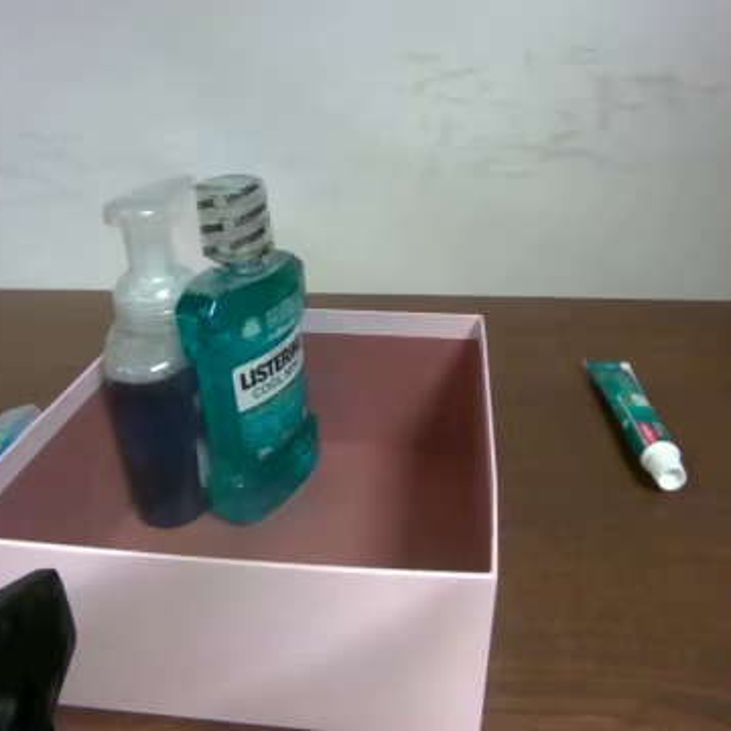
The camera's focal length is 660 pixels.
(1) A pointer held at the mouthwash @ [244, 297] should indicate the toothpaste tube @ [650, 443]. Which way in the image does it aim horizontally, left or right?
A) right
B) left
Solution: A)
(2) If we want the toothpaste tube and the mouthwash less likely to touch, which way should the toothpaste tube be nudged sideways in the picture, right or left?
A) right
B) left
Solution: A)
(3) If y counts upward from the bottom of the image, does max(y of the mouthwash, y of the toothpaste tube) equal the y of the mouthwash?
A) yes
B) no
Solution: A)
